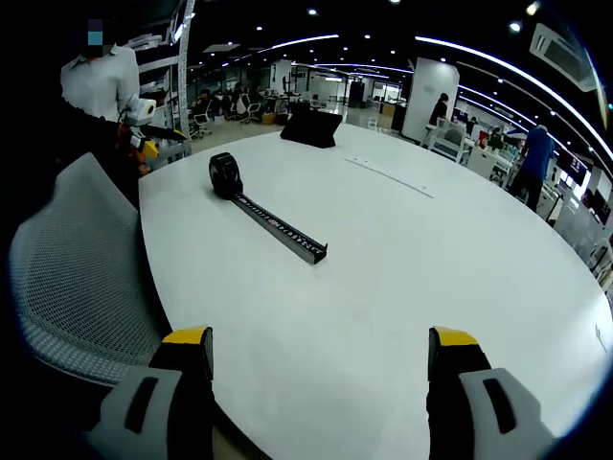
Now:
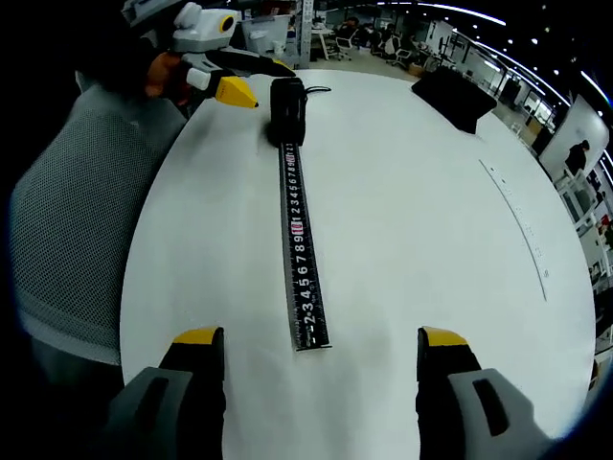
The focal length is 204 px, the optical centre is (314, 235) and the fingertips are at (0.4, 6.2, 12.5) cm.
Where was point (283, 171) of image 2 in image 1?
[250, 210]
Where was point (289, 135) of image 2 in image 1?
[233, 190]
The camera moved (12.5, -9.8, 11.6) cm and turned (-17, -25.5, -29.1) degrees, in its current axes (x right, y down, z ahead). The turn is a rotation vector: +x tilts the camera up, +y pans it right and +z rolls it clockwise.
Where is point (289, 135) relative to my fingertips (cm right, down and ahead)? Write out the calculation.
In image 1: (233, 190)
Lens distortion: small
Without the rotation = (233, 190) rotated by (17, 25.5, 29.1) degrees = (371, 111)
Shift in x = 371 − 289 = 82 px
Pixels from centre = 371 − 314 = 57 px
Depth = (focal length × move right − pixels from centre × move ahead) / shift = (204 × 12.5 − 57 × 11.6) / 82 = (2550 − 661.2) / 82 = 1888.8 / 82 = 23.0 cm
Right of the camera ≈ -3.0 cm
Down from the camera ≈ -12.4 cm
From the fingertips = (right, down, depth) − fingertips = (-3.0, -12.4, 23.0) − (0.4, 6.2, 12.5) = (-3.4, -18.6, 10.5) cm
Between the fingers? no
